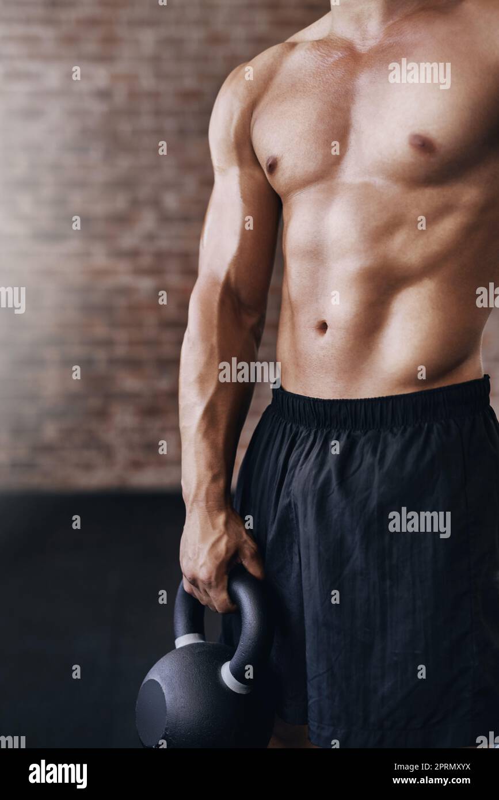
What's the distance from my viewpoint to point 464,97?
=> Its depth is about 1.37 m.
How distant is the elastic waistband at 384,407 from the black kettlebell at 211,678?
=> It comes to 0.43 m.
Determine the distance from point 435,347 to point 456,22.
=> Best guess: 0.43 m.
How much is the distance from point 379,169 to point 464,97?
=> approx 0.14 m
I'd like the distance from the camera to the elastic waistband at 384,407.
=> The depth is 1.42 m.
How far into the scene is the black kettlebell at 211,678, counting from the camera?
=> 1.42 m.
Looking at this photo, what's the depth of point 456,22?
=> 1.41 m from the camera.
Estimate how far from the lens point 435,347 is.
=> I'd estimate 1.40 m.
